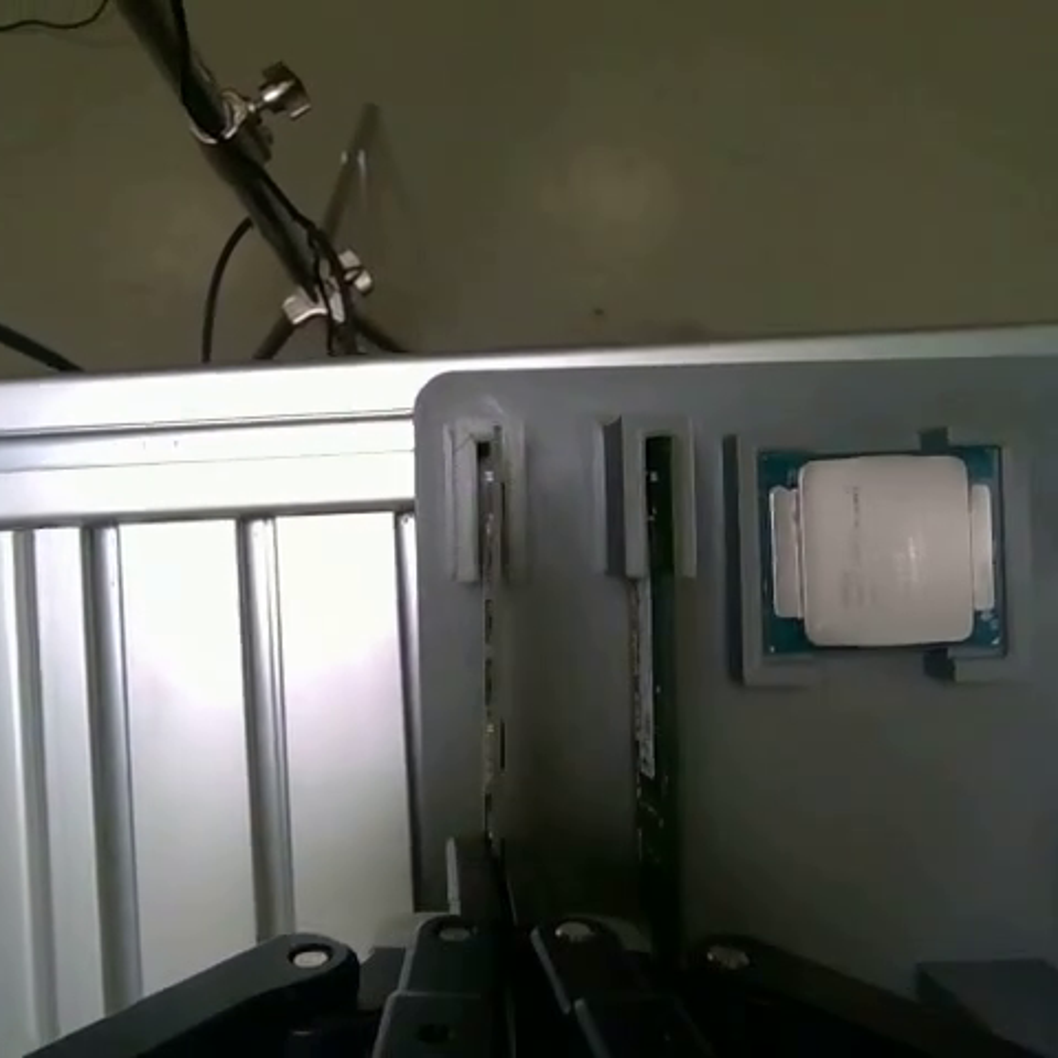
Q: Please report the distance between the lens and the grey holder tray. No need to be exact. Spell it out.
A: Twenty-one centimetres
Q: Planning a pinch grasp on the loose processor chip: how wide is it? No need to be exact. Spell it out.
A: Five centimetres
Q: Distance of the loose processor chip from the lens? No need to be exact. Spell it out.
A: Nineteen centimetres
